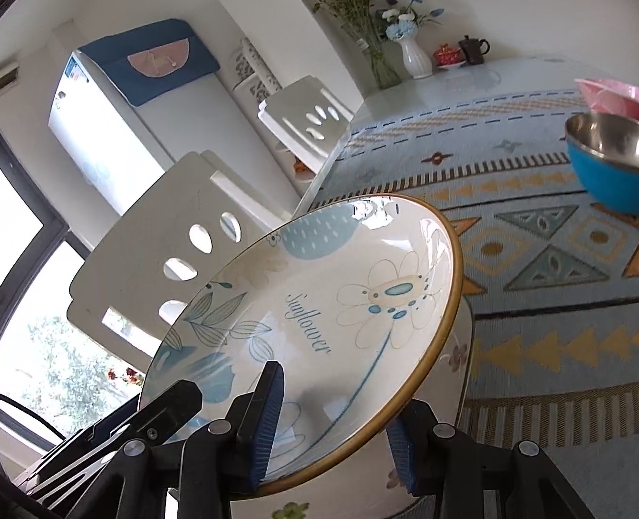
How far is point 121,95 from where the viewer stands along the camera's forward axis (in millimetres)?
711

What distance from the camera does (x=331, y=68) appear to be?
0.85m

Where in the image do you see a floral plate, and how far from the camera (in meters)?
(324, 304), 0.171 meters

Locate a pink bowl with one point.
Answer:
(619, 90)

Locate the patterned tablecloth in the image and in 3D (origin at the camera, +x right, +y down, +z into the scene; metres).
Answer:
(562,304), at (0.159, 0.023, 0.142)

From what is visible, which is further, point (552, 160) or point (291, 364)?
point (552, 160)

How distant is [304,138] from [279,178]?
2.429 ft

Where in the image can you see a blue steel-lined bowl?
[619, 171]

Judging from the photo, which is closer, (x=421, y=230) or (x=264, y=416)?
(x=264, y=416)

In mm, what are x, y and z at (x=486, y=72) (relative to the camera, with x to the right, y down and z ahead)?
(467, -568, 622)

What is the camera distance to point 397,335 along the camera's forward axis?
0.397 ft

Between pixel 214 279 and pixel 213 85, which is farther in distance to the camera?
pixel 213 85

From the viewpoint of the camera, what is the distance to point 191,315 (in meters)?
0.21

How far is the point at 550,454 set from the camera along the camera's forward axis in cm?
8.8

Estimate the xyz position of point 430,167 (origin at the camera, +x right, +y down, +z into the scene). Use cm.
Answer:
(13.9, -12.1, 34.4)

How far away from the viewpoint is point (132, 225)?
0.34m

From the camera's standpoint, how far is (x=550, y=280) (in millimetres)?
159

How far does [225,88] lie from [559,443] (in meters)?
1.46

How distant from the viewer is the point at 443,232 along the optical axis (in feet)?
0.40

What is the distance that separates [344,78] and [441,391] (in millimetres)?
1012

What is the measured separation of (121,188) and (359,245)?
1.21m
